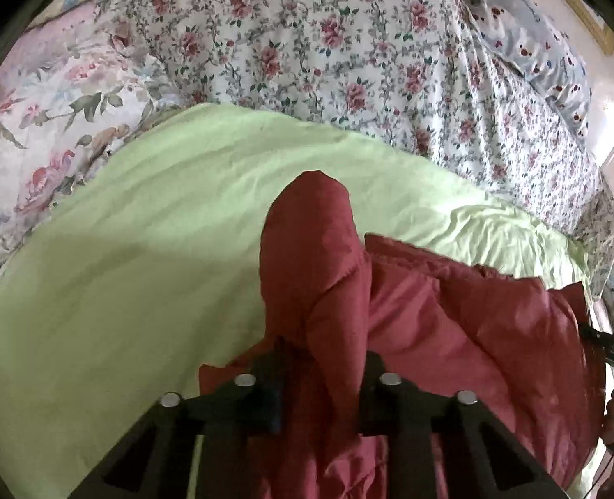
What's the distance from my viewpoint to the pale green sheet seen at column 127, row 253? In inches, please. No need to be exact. Roughly 10 inches.
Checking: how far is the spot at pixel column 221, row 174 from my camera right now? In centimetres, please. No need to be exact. Roughly 36 centimetres.
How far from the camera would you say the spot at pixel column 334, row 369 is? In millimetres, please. Roughly 84 millimetres.
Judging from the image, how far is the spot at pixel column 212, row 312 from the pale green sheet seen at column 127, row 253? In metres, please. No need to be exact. Roughly 0.13 metres.
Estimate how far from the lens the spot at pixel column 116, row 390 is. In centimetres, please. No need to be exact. Roughly 17 centimetres.
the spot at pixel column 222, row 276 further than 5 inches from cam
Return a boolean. True
